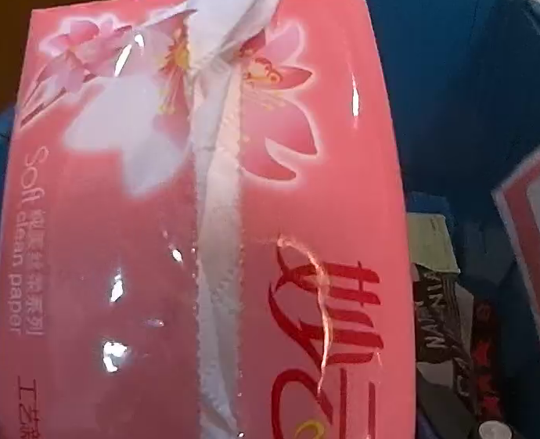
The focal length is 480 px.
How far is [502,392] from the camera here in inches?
14.12

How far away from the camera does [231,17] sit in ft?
0.310

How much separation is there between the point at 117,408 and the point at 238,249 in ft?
0.118

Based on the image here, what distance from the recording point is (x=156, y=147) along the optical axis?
90 millimetres

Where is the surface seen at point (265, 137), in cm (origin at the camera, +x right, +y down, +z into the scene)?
(-0.1, -1.6, 9.2)

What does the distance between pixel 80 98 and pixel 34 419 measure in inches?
2.59

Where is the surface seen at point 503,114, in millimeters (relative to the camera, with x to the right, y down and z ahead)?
(254, -108, 465)

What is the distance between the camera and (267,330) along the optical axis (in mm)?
83

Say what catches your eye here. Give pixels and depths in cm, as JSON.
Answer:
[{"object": "crinkled white tissue", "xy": [234, 19], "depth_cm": 9.4}, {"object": "pink tissue pack", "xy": [199, 248], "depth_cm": 8.5}]

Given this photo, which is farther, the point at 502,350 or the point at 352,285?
the point at 502,350

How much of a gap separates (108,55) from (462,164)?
585 millimetres

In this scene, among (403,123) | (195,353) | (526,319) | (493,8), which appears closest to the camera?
(195,353)

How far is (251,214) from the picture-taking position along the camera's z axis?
0.288 feet

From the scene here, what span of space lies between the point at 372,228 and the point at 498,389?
0.353 m

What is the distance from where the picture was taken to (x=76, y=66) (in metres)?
0.095

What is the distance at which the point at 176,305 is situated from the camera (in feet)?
0.272

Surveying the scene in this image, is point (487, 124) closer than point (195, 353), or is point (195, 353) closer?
point (195, 353)

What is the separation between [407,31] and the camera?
51.7cm
